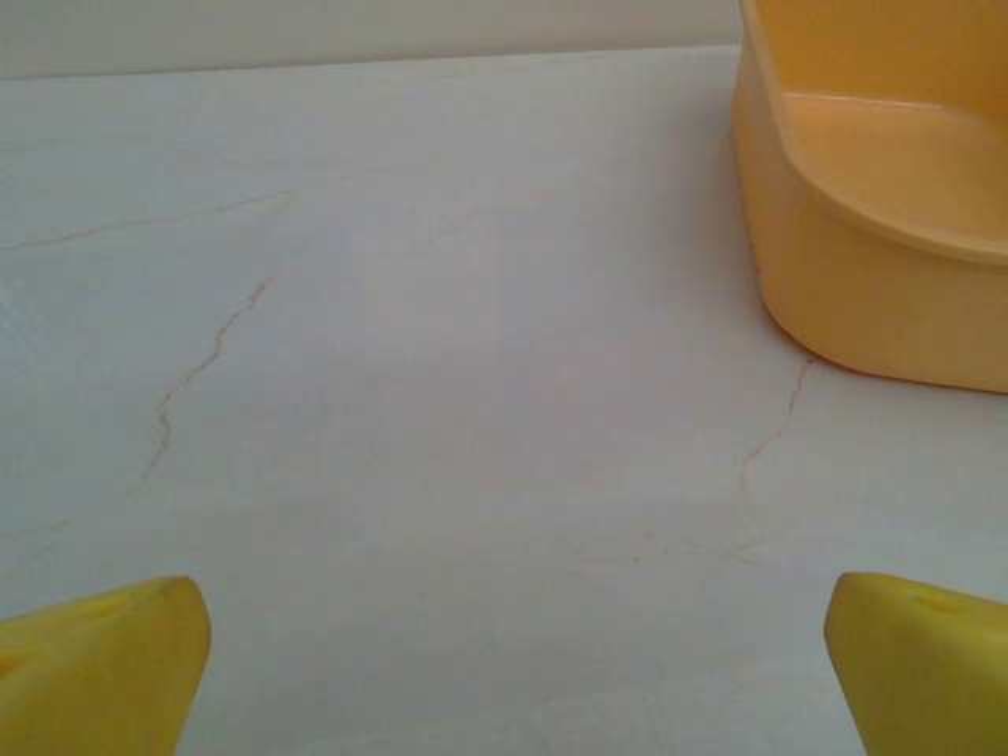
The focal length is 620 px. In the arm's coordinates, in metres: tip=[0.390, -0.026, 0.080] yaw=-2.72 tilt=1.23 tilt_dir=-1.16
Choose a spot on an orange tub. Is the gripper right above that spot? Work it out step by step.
Orange tub: pixel (873, 101)
Where the gripper would land: (509, 732)
Offset right in the picture ≈ 0.205 m
Offset up in the picture ≈ 0.311 m
Picture right, in the arm's axes = (cos(yaw), sin(yaw)) = (cos(-2.72), sin(-2.72)) = (-0.912, -0.409)
Picture up, in the arm's axes = (-sin(yaw), cos(yaw)) = (0.409, -0.912)
Move = offset right · picture right + offset up · picture up = 0.205 · (-0.912, -0.409) + 0.311 · (0.409, -0.912) = (-0.060, -0.367) m
Goal = tip + move = (0.390, -0.026) + (-0.060, -0.367) = (0.330, -0.393) m
Length of the move = √((-0.060)² + (-0.367)²) = 0.372 m
Lined up (within 0.02 m)? 0.372 ≥ 0.02, so no
